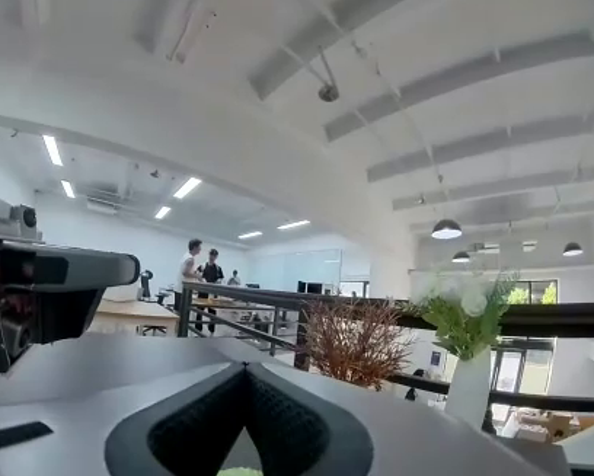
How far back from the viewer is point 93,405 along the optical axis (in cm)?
22.9

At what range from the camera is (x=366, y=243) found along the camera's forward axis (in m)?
5.176

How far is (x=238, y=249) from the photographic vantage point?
6257mm

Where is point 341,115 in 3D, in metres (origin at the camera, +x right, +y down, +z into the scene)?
(0.793, -2.043, 3.540)

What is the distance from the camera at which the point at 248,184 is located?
267.5cm

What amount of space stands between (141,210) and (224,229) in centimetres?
279.0

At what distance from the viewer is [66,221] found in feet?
14.275

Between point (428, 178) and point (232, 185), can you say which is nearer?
point (232, 185)

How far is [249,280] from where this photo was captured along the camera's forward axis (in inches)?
242.58

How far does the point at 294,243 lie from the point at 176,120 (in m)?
4.806

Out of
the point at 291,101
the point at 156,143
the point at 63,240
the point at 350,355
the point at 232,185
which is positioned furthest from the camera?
the point at 63,240

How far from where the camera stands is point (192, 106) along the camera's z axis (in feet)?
7.102

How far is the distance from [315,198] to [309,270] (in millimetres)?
2694

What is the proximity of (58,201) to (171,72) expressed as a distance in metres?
6.108

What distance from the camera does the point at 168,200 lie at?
5.880m

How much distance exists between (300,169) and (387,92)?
177.0cm

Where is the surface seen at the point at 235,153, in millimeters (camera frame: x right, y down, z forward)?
(-729, -1054, 2559)

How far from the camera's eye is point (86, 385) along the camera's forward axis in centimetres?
27.8

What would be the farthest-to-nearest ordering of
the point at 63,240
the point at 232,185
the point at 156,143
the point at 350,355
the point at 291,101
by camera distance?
the point at 63,240
the point at 291,101
the point at 232,185
the point at 156,143
the point at 350,355

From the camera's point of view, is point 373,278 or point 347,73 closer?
point 347,73

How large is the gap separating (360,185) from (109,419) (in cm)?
523.7

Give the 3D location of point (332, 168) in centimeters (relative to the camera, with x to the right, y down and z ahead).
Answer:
(69.0, -131.5, 415.8)
